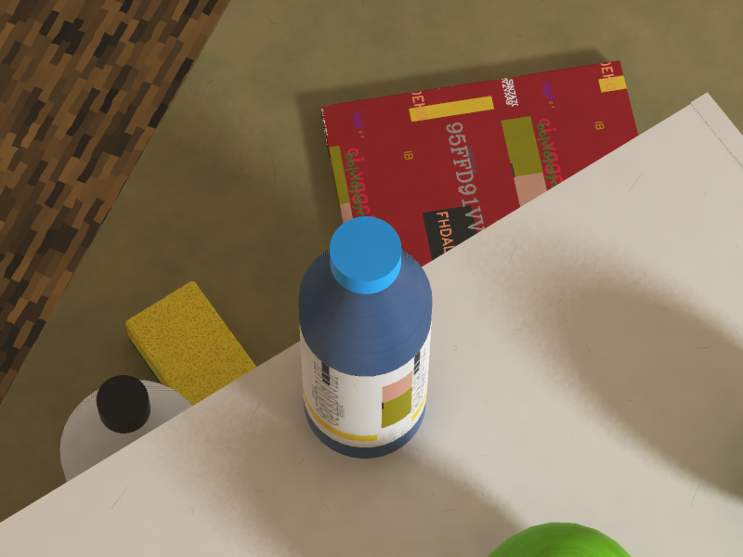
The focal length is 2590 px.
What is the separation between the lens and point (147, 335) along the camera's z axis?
1807mm

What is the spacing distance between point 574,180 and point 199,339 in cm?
57.1

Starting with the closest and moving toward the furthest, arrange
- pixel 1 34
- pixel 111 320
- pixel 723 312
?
1. pixel 723 312
2. pixel 111 320
3. pixel 1 34

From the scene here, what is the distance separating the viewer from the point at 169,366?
1.80 m

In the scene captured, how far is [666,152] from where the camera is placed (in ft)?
4.25

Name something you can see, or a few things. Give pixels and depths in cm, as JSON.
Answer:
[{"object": "bottle", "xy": [365, 341], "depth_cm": 111.0}]

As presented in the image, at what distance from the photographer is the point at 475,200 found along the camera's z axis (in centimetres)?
186.7

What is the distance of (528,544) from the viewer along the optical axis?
3.735 feet

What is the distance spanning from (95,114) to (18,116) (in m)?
0.08

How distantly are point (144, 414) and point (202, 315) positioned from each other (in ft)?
1.09

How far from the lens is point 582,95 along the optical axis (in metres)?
1.90

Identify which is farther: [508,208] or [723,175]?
[508,208]

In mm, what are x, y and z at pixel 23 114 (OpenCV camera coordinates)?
(-360, -170, 2684)

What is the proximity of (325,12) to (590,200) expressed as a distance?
2.300 feet

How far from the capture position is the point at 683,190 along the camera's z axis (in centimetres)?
128.5

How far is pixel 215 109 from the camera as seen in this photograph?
191.6cm

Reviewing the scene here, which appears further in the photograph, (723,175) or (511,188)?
(511,188)

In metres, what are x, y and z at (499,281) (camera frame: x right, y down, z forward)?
(0.062, 0.002, 1.265)
